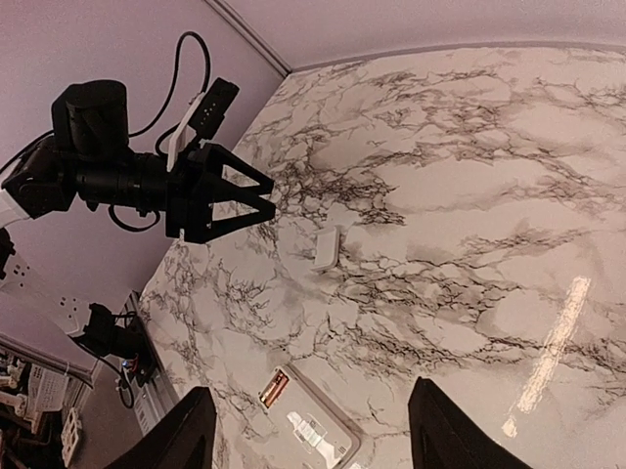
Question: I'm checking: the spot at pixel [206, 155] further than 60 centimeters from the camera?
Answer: No.

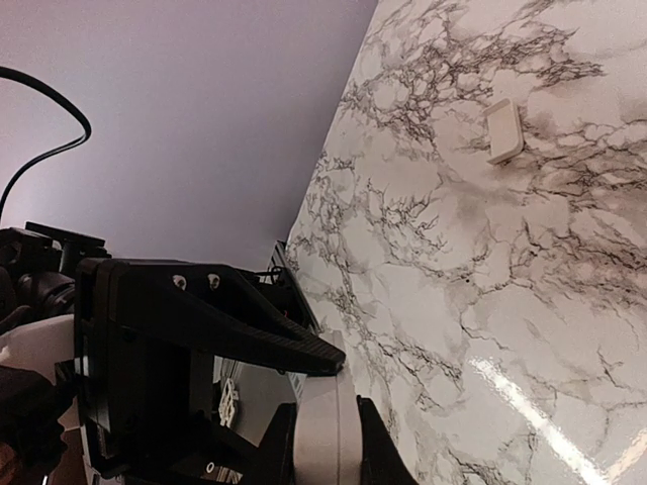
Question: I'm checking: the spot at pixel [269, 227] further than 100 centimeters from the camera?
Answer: No.

